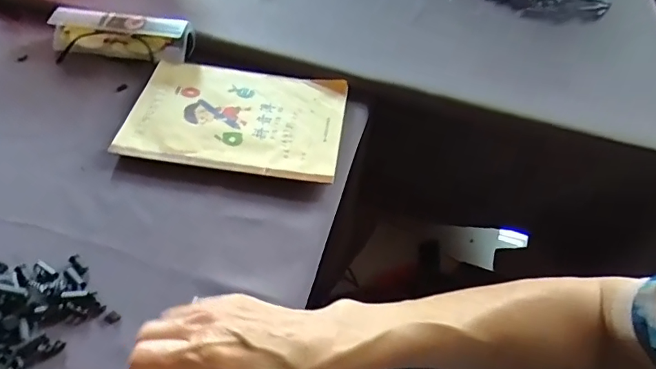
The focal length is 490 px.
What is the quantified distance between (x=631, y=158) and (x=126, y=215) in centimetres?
53.1

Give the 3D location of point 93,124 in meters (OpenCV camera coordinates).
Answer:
(-0.236, -0.061, 0.494)

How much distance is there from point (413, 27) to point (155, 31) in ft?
1.257

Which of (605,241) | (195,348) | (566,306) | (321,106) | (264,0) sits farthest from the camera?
(605,241)

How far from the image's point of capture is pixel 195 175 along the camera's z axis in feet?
1.486

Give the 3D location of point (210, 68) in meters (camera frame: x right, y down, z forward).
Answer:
(-0.129, -0.129, 0.543)

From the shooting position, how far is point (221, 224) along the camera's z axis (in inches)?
16.77

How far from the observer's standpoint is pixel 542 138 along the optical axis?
0.550 metres

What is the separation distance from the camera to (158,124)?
0.483 metres

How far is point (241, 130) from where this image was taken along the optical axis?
1.602ft

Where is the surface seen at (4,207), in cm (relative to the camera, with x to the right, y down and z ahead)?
(-27.4, 1.9, 41.7)

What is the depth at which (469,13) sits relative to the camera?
29.03 inches

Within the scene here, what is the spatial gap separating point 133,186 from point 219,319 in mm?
216

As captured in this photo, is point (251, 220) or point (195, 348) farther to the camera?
point (251, 220)

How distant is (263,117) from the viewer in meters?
0.503

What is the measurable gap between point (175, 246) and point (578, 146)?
44.0 centimetres

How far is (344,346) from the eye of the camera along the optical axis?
27.7 centimetres

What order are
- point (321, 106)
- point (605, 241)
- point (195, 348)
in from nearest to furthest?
point (195, 348), point (321, 106), point (605, 241)

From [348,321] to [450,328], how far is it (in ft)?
0.214

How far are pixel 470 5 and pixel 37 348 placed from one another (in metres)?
0.686

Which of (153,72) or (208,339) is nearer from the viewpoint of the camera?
(208,339)

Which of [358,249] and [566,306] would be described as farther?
[358,249]

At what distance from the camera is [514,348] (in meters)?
0.326
